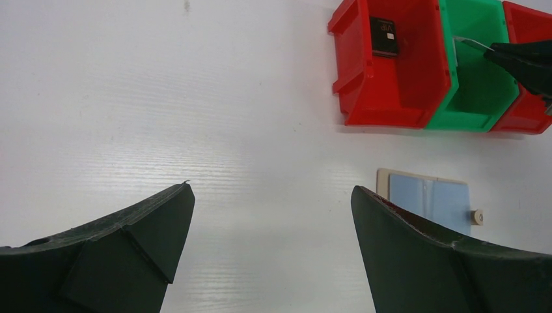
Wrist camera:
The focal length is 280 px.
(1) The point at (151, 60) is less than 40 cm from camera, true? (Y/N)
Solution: Y
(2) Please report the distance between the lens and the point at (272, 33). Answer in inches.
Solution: ~14.2 in
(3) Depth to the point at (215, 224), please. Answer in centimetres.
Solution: ~30.1 cm
